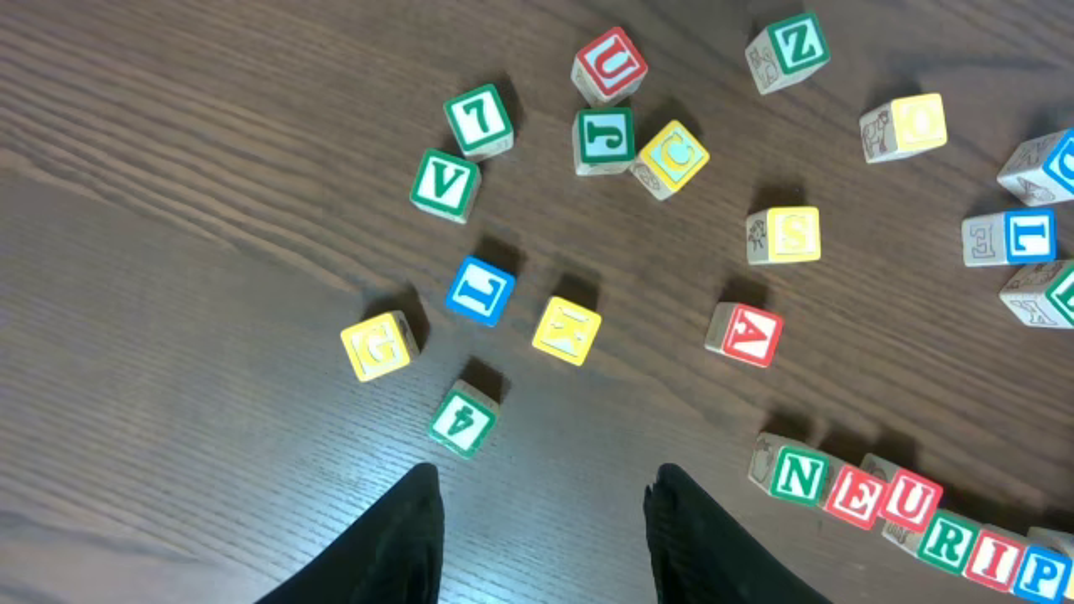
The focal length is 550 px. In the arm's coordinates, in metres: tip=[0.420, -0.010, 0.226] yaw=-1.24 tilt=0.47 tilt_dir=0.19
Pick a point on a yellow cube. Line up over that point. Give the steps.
Yellow cube: pixel (564, 336)
Going straight down, the gripper lands at: (511, 362)
Offset right in the picture ≈ 0.028 m
Offset up in the picture ≈ 0.018 m
Picture right, in the arm's axes = (cos(yaw), sin(yaw)) = (cos(-1.24), sin(-1.24)) = (0.325, -0.946)
Picture up, in the arm's axes = (-sin(yaw), cos(yaw)) = (0.946, 0.325)
Move = offset right × picture right + offset up × picture up = 0.028 × (0.325, -0.946) + 0.018 × (0.946, 0.325) = (0.026, -0.021) m
New position = tip + move = (0.420, -0.010) + (0.026, -0.021) = (0.446, -0.031) m
Length of the move = √(0.026² + (-0.021)²) = 0.033 m
Lined up before the move (within 0.02 m)? 0.033 ≥ 0.02, so no
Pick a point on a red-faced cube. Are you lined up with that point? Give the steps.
Red-faced cube: pixel (609, 69)
Going straight down, the gripper lands at: (511, 362)
Offset right in the picture ≈ 0.052 m
Offset up in the picture ≈ 0.164 m
Picture right, in the arm's axes = (cos(yaw), sin(yaw)) = (cos(-1.24), sin(-1.24)) = (0.325, -0.946)
Picture up, in the arm's axes = (-sin(yaw), cos(yaw)) = (0.946, 0.325)
Move = offset right × picture right + offset up × picture up = 0.052 × (0.325, -0.946) + 0.164 × (0.946, 0.325) = (0.172, 0.004) m
New position = tip + move = (0.420, -0.010) + (0.172, 0.004) = (0.592, -0.006) m
Length of the move = √(0.172² + 0.004²) = 0.172 m
Lined up (within 0.02 m)? 0.172 ≥ 0.02, so no
